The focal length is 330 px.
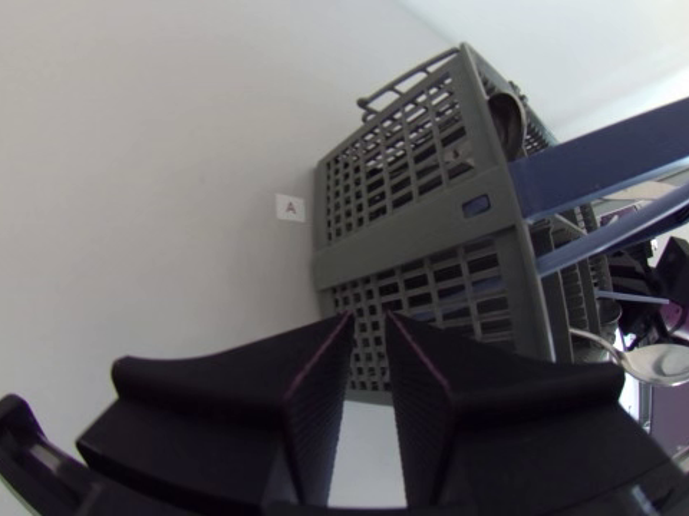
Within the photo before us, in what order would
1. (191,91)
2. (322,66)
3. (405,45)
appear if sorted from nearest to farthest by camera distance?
(191,91)
(322,66)
(405,45)

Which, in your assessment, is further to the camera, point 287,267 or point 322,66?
point 322,66

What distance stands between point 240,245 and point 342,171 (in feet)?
0.215

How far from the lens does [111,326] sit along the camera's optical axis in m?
0.110

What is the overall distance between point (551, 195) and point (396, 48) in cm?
32.4

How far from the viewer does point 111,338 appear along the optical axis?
0.356 feet

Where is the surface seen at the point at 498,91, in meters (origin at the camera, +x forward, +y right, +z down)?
(0.128, 0.073, -0.079)

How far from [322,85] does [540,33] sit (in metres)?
0.527

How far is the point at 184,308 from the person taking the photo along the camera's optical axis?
0.133m

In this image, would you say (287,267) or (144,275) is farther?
(287,267)

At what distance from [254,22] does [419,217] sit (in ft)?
0.682

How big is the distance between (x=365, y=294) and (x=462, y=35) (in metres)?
0.552

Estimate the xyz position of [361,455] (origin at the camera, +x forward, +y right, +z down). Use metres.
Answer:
(0.166, 0.008, 0.116)

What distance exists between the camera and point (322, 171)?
188 mm

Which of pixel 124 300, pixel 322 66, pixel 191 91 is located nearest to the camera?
pixel 124 300

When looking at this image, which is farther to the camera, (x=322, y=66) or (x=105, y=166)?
(x=322, y=66)

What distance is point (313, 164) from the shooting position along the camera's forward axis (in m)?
0.200

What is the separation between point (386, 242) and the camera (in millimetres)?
130

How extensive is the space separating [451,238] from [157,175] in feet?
0.447

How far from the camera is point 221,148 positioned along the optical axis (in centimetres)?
16.2

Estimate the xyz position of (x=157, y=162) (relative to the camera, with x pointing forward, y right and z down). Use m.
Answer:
(0.137, -0.094, -0.045)

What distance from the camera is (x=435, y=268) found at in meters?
0.116

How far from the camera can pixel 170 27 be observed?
0.492 ft
